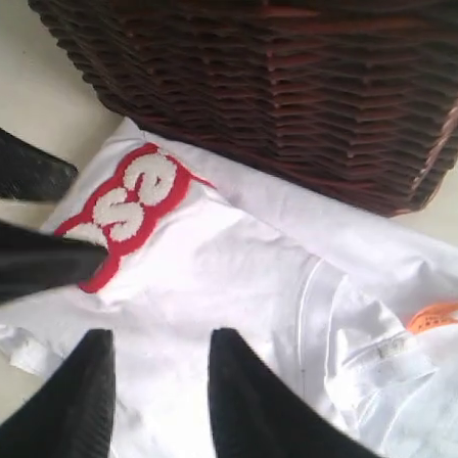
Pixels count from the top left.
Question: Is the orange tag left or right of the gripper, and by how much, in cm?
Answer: In the left-right direction, the orange tag is displaced from the claw by 19.5cm to the right.

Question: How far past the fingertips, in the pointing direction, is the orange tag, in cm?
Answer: Only counting the approach direction, the orange tag is forward of the fingertip plane by 18.8cm.

